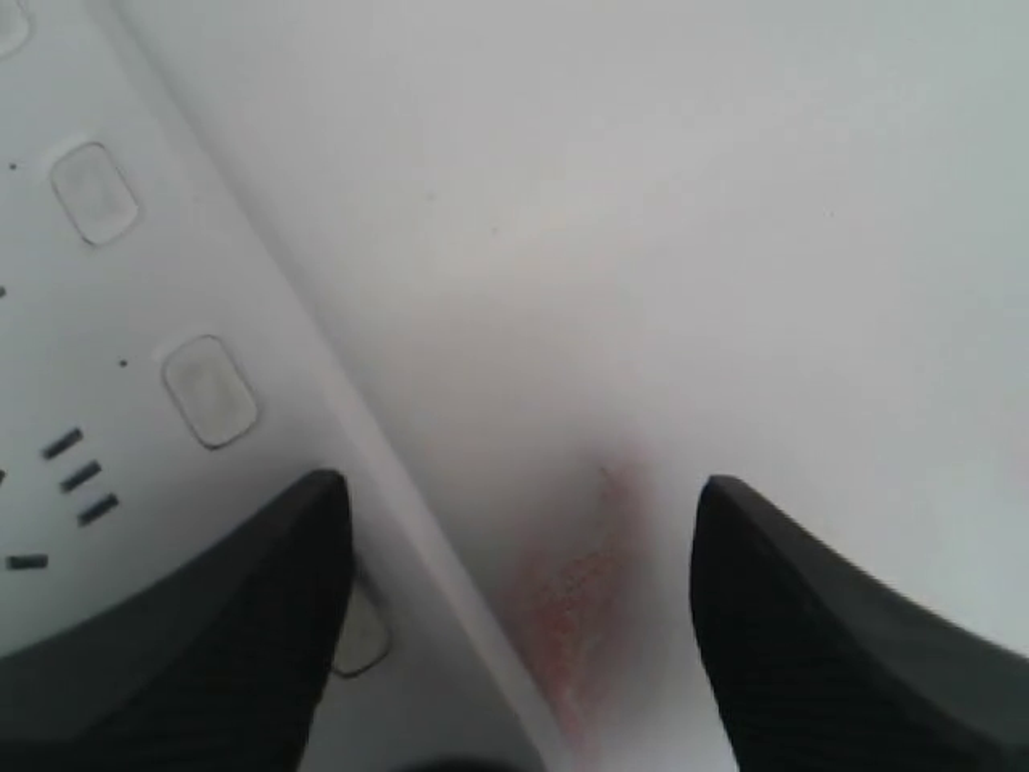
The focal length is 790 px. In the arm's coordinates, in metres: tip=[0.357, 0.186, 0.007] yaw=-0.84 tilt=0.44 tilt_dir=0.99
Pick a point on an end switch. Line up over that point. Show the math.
End switch: at (362, 632)
Spot straight below the gripper: (532, 549)
Offset right in the picture ≈ -0.024 m
Offset up in the picture ≈ -0.009 m
Picture right, in the arm's axes = (cos(yaw), sin(yaw)) = (cos(-0.84), sin(-0.84)) = (0.667, -0.745)
Picture up, in the arm's axes = (-sin(yaw), cos(yaw)) = (0.745, 0.667)
Move = offset right × picture right + offset up × picture up = -0.024 × (0.667, -0.745) + (-0.009) × (0.745, 0.667) = (-0.023, 0.012) m
Target = tip + move = (0.357, 0.186) + (-0.023, 0.012) = (0.334, 0.198) m
Distance to move = √((-0.023)² + 0.012²) = 0.026 m
Lined up before moving (within 0.02 m)? 0.026 ≥ 0.02, so no
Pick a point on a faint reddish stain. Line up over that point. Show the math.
Faint reddish stain: at (571, 597)
Spot straight below the gripper: (532, 549)
Offset right in the picture ≈ 0.007 m
Offset up in the picture ≈ -0.007 m
Picture right, in the arm's axes = (cos(yaw), sin(yaw)) = (cos(-0.84), sin(-0.84)) = (0.667, -0.745)
Picture up, in the arm's axes = (-sin(yaw), cos(yaw)) = (0.745, 0.667)
Move = offset right × picture right + offset up × picture up = 0.007 × (0.667, -0.745) + (-0.007) × (0.745, 0.667) = (-0.001, -0.010) m
Target = tip + move = (0.357, 0.186) + (-0.001, -0.010) = (0.356, 0.176) m
Distance to move = √((-0.001)² + (-0.010)²) = 0.010 m
Lined up before moving (within 0.02 m)? 0.010 < 0.02, so yes
